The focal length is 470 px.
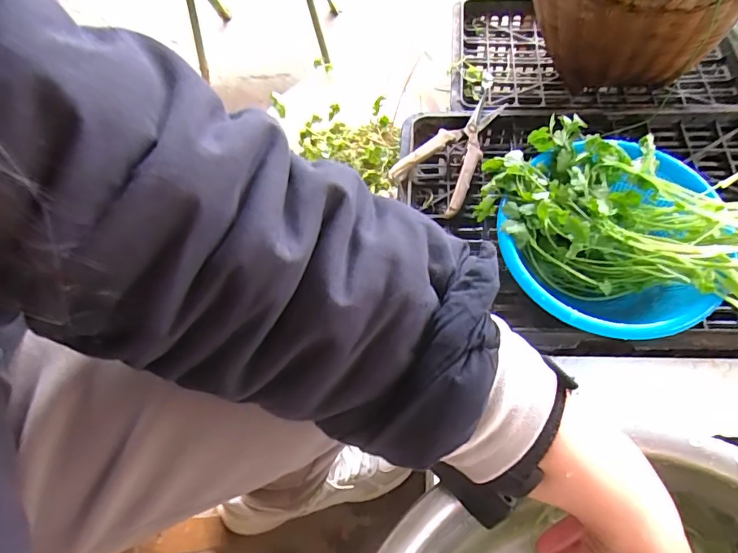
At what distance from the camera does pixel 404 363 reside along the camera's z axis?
0.199 metres

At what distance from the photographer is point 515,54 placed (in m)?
0.773

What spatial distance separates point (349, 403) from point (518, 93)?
2.136 ft

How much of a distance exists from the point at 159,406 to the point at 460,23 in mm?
732

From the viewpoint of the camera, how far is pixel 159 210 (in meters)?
0.153

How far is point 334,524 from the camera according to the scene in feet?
2.128

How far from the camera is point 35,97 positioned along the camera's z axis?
0.422 ft

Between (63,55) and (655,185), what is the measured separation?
18.32 inches

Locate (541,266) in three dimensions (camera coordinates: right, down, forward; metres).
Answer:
(0.185, -0.011, 0.490)

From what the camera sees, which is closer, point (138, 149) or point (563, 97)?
point (138, 149)

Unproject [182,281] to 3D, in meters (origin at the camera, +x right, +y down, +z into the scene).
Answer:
(-0.064, 0.002, 0.170)

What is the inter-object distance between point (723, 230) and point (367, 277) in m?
0.395

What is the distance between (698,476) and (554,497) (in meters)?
0.154

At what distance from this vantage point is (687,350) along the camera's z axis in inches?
17.64

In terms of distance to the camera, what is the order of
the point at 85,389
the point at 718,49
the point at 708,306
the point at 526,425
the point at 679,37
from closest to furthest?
the point at 526,425 → the point at 85,389 → the point at 708,306 → the point at 679,37 → the point at 718,49

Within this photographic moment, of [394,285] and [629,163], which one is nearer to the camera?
[394,285]

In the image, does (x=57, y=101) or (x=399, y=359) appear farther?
(x=399, y=359)

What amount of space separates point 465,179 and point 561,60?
0.860 ft

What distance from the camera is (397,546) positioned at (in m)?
0.287

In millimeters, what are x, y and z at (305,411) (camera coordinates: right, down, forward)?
(-28, 62, 218)

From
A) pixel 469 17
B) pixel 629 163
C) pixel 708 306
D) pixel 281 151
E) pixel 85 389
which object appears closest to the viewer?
pixel 281 151

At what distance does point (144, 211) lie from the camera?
0.497 ft

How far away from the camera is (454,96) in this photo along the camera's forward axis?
2.276 feet
